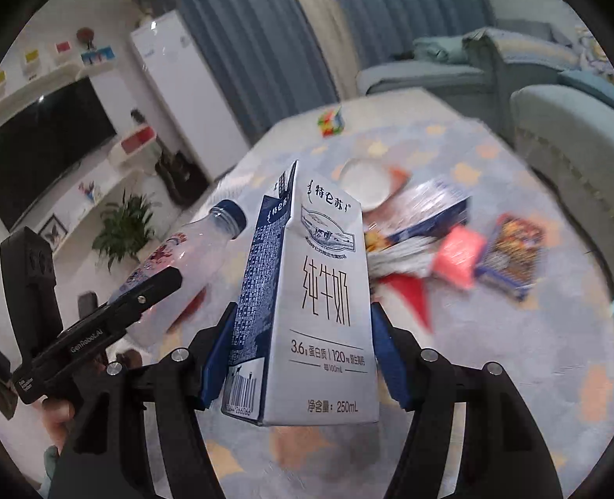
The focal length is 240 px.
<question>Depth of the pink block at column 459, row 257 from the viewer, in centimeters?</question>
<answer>About 18.3 cm from the camera.</answer>
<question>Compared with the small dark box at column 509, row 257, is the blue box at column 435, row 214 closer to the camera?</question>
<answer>no</answer>
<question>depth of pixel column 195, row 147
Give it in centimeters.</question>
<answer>Approximately 173.0 cm.</answer>
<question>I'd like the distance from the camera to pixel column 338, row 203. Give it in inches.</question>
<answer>Roughly 5.5 in from the viewpoint.</answer>
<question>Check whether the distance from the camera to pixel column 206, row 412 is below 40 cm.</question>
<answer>yes</answer>
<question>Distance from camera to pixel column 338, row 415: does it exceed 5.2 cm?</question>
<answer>yes</answer>
